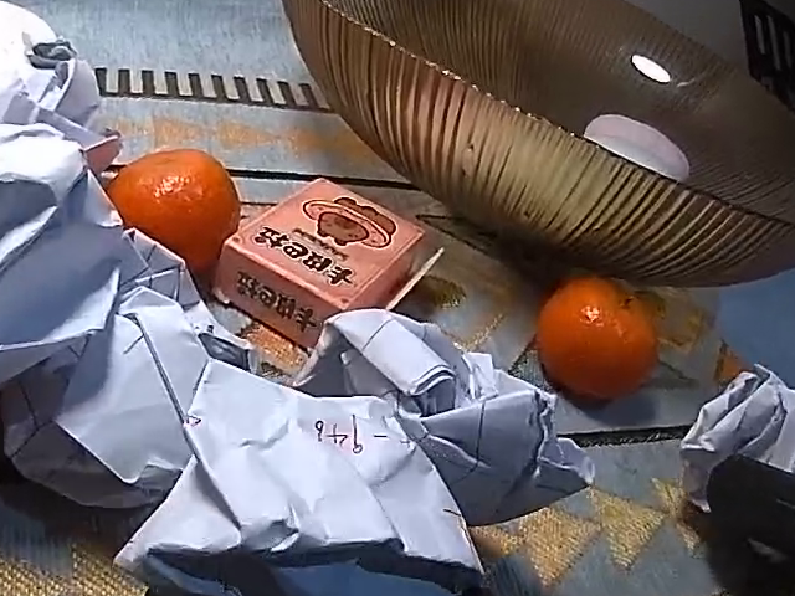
Compared with the pink box located at [316, 261], is the small paper ball further right or left in the photo?
a. right b. left
a. right
On the image's horizontal axis, does the crumpled paper located at [322, 503] fall left or right of the small paper ball?
a. right b. left
b. left
Image-space vertical direction needed to move the pink box located at [316, 261] onto the crumpled paper located at [322, 503]: up or down?
a. down b. up
a. down
Is the width of the pink box located at [316, 261] smaller than 0.02 m?
a. No b. Yes
a. No
